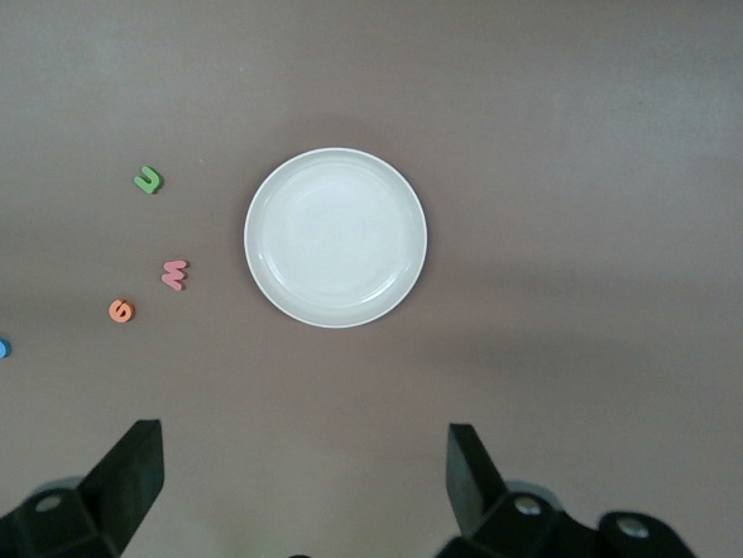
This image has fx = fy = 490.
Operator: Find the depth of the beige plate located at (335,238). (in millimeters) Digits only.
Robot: 550
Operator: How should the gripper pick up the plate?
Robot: Gently, by its rim.
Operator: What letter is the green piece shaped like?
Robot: The green piece is shaped like the letter U.
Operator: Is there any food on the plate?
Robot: No, the plate is empty.
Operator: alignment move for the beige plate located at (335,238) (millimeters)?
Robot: right by 7 / up by 35
